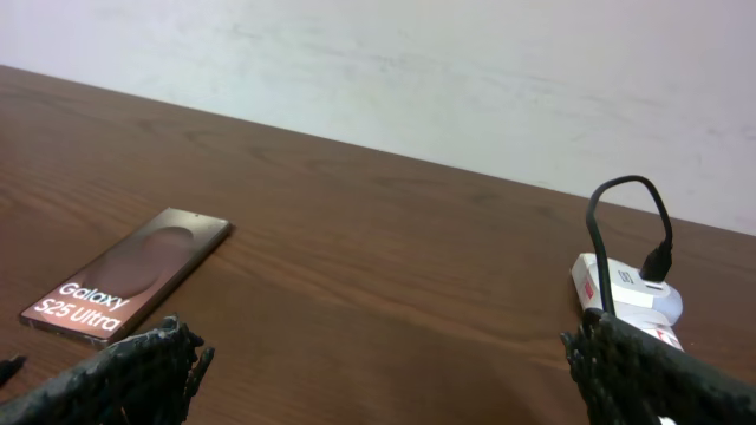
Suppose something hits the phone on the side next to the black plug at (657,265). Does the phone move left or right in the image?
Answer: left
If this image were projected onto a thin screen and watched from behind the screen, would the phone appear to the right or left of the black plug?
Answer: right
